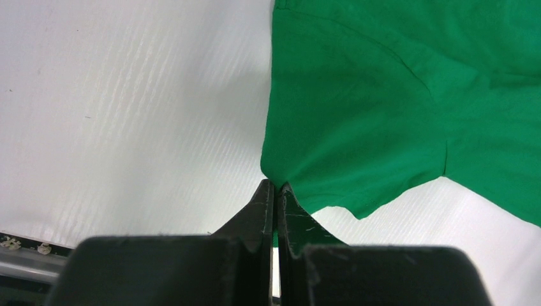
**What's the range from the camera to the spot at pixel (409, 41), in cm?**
Approx. 20.6 cm

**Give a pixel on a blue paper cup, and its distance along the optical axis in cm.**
Not in frame

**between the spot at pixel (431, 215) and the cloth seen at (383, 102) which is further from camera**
The spot at pixel (431, 215)

